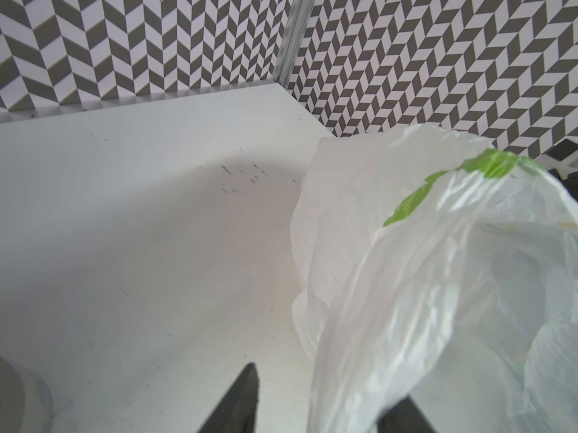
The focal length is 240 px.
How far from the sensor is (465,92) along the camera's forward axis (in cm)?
46.3

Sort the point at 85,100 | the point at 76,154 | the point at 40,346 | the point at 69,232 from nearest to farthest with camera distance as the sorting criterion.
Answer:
the point at 40,346 → the point at 69,232 → the point at 76,154 → the point at 85,100

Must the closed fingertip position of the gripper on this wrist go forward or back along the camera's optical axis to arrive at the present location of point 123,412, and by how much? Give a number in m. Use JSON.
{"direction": "forward", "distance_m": 0.106}

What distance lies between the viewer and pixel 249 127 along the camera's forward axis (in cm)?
48.6

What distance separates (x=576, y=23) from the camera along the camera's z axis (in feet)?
1.168

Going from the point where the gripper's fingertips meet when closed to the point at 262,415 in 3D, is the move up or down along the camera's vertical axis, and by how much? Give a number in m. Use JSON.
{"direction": "down", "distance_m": 0.124}

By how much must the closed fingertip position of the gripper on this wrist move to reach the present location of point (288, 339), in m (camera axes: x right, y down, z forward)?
(-0.006, 0.078, 0.184)

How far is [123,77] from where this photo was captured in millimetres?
380

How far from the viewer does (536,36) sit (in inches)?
15.09

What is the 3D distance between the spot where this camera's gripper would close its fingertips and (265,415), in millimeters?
186

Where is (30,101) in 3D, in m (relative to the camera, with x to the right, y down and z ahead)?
(-0.305, -0.126, 0.323)

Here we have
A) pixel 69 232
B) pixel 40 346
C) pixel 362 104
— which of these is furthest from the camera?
pixel 362 104

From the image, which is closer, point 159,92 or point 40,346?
point 40,346

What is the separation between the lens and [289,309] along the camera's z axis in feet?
0.970

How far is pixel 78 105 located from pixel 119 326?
0.973 ft

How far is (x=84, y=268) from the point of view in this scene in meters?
0.249

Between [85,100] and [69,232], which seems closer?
[69,232]

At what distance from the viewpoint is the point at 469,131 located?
0.486m

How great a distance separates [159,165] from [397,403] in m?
0.376

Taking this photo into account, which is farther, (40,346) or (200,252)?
(200,252)

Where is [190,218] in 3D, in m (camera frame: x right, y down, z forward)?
(-0.125, 0.005, 0.322)

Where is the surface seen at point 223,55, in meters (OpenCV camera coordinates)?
(-0.119, -0.281, 0.482)

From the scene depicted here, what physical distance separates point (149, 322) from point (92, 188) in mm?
167

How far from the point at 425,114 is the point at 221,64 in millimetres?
427

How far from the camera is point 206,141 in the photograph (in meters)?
0.418

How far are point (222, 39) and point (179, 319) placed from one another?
44.8cm

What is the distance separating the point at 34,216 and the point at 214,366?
0.229m
